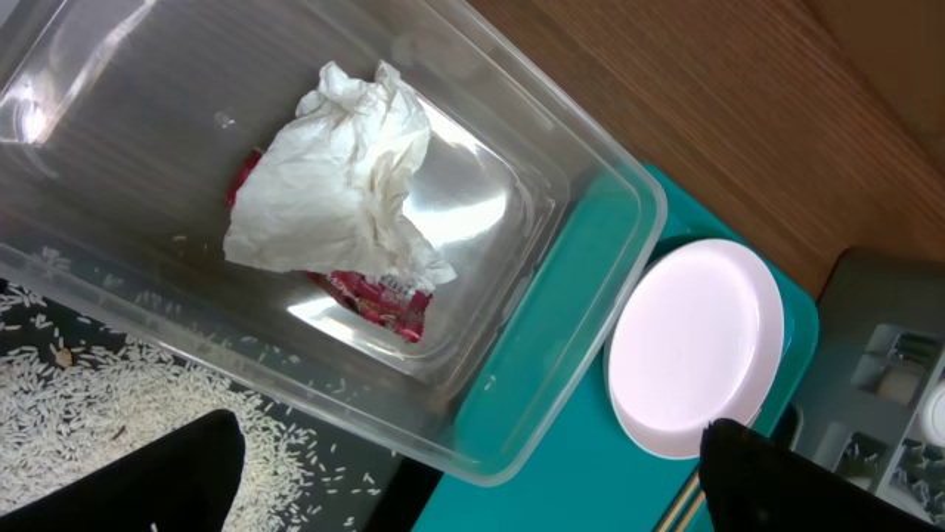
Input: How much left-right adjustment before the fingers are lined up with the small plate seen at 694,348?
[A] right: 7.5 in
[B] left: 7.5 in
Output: [A] right: 7.5 in
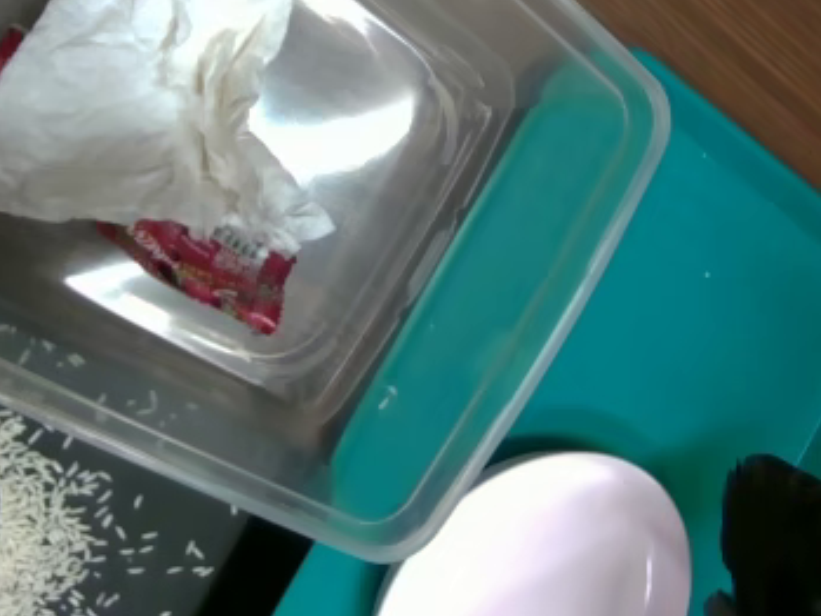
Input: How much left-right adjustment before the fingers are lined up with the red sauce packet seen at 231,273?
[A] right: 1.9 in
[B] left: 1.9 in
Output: [B] left: 1.9 in
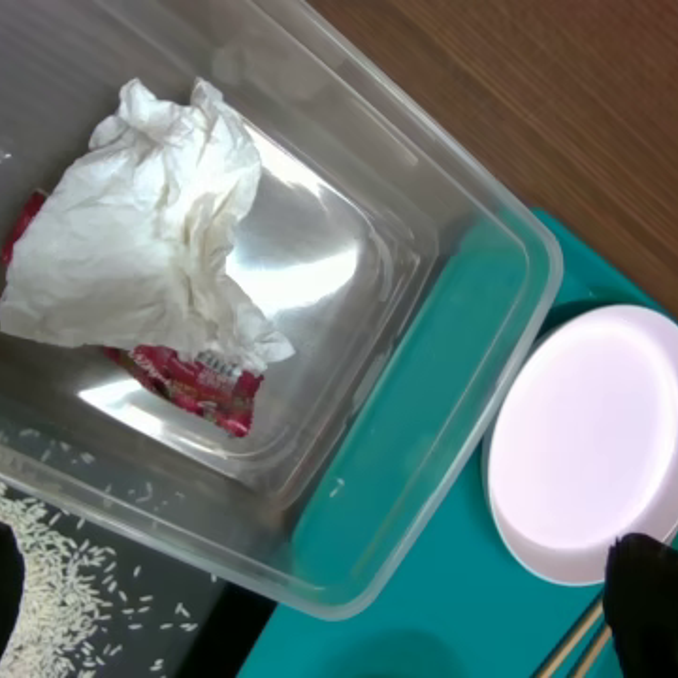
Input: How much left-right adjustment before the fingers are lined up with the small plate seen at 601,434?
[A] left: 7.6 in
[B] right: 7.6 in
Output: [B] right: 7.6 in
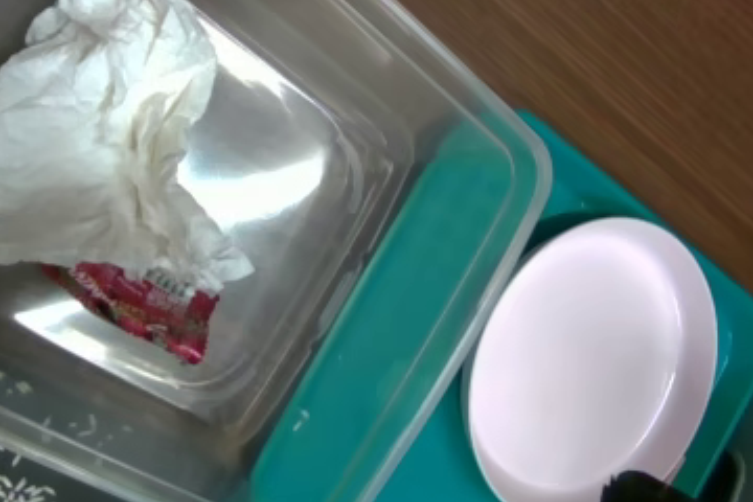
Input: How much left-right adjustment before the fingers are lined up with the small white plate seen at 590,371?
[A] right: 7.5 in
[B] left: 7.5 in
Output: [A] right: 7.5 in
